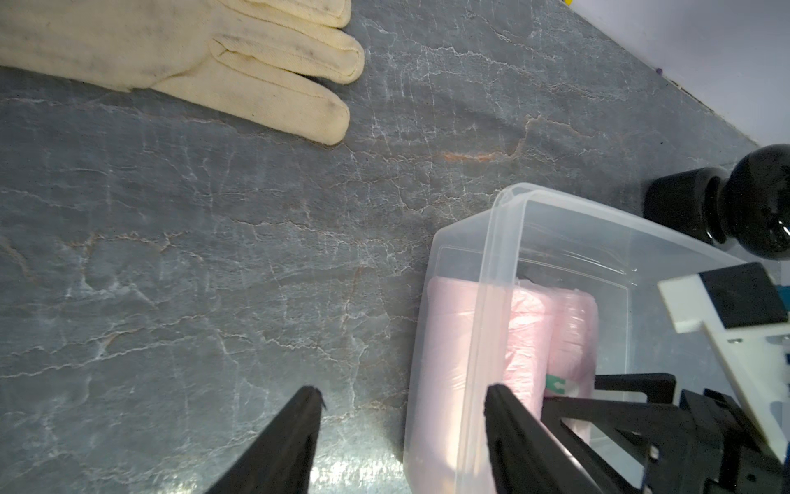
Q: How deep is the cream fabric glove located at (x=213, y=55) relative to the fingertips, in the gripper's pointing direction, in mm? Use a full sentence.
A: Along the gripper's pointing direction, the cream fabric glove located at (x=213, y=55) lies ahead of the fingertips by 123 mm.
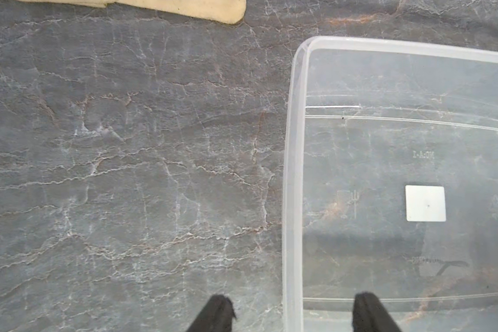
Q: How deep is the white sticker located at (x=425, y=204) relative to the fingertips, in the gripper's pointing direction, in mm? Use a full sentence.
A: Along the gripper's pointing direction, the white sticker located at (x=425, y=204) lies ahead of the fingertips by 157 mm.
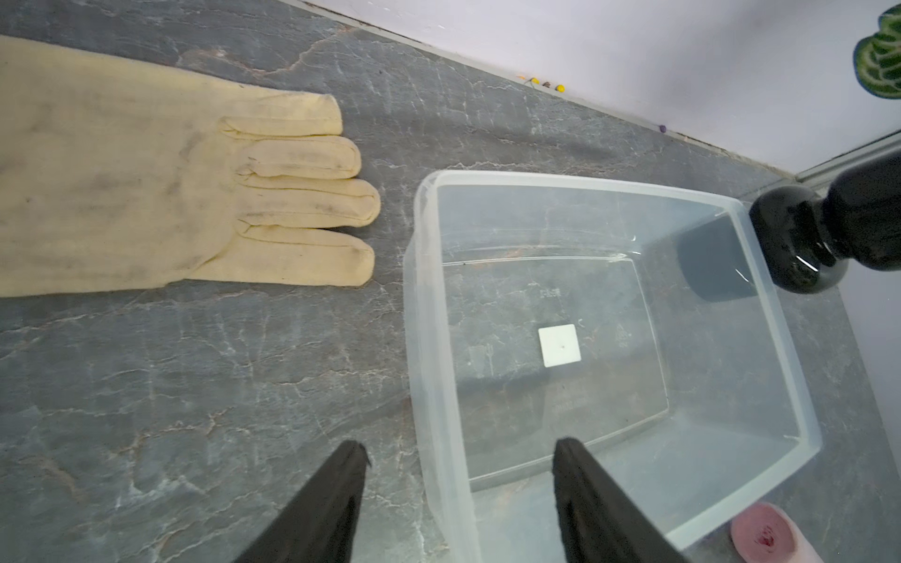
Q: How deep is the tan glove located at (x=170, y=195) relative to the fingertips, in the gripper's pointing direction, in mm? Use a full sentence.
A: Along the gripper's pointing direction, the tan glove located at (x=170, y=195) lies ahead of the fingertips by 121 mm.
